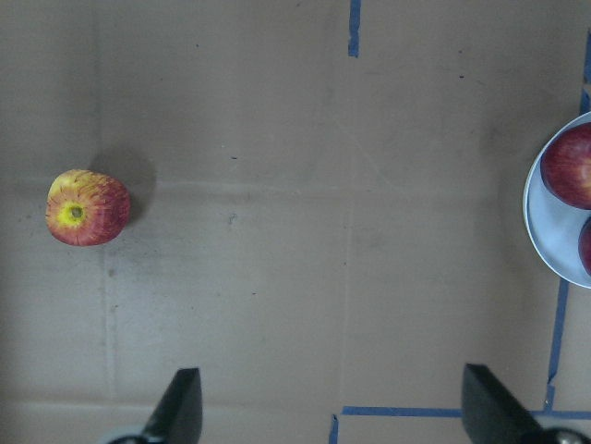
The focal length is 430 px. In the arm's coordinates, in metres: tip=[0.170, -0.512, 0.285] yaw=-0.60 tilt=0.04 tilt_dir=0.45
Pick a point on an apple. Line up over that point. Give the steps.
Apple: at (88, 208)
Where the gripper would land: (306, 259)
Offset right in the image ≈ -0.190 m
Offset up in the image ≈ 0.059 m
Image right, in the arm's axes = (cos(yaw), sin(yaw)) = (cos(-0.60), sin(-0.60)) = (0.825, -0.565)
Image up, in the arm's axes = (-sin(yaw), cos(yaw)) = (0.565, 0.825)
Move = offset right × image right + offset up × image up = -0.190 × (0.825, -0.565) + 0.059 × (0.565, 0.825) = (-0.123, 0.156) m
Target = tip + move = (0.170, -0.512) + (-0.123, 0.156) = (0.047, -0.356) m
Length of the move = √((-0.123)² + 0.156²) = 0.199 m
Lined up to begin with (within 0.02 m)? 0.199 ≥ 0.02, so no
